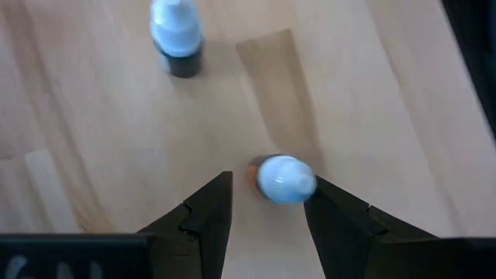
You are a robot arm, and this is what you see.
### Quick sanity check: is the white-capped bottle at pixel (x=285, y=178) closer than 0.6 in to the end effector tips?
No.

